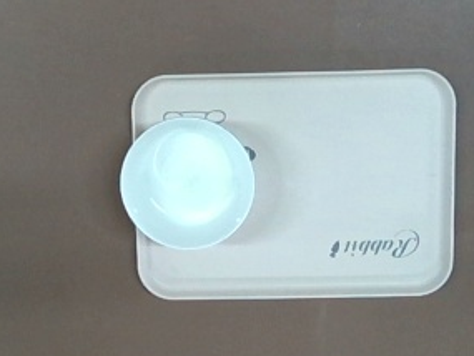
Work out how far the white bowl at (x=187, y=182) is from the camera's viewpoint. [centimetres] 61.1 centimetres.
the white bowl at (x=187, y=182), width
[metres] 0.120 metres.
